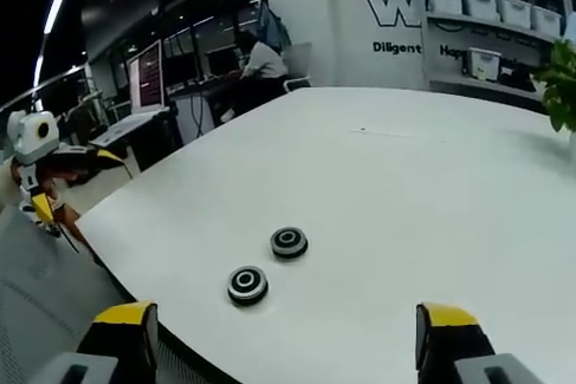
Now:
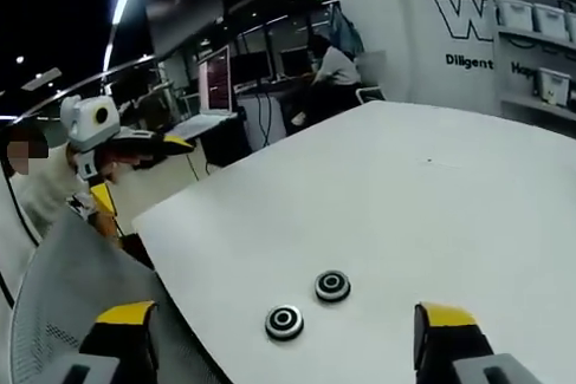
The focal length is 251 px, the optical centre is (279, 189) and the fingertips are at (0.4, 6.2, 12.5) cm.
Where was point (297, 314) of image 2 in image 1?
[260, 275]
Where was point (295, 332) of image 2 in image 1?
[260, 294]
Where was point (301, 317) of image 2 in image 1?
[263, 277]
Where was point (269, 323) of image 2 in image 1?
[230, 286]
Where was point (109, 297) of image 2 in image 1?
[59, 294]
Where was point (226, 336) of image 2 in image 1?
[187, 310]
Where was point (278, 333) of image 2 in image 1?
[242, 296]
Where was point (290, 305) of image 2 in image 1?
[251, 266]
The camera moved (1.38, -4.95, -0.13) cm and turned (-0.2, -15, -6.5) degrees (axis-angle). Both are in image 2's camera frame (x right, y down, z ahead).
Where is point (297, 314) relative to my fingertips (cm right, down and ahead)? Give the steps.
In image 1: (260, 275)
Lens distortion: too large to triangulate
Depth by eye ≈ 25.2 cm
Right of the camera ≈ 1.9 cm
Down from the camera ≈ 13.8 cm
From the fingertips = (right, down, depth) − fingertips = (1.9, 13.8, 25.2) − (0.4, 6.2, 12.5) = (1.5, 7.6, 12.7) cm
If I closed now, would that point be between the fingertips? no
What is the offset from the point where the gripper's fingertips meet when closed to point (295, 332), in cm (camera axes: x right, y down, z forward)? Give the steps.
In image 1: (260, 294)
Lens distortion: too large to triangulate
Depth by eye ≈ 23.9 cm
Right of the camera ≈ 1.7 cm
Down from the camera ≈ 15.5 cm
From the fingertips = (right, down, depth) − fingertips = (1.7, 15.5, 23.9) − (0.4, 6.2, 12.5) = (1.3, 9.3, 11.4) cm
If I closed now, would that point be between the fingertips? no
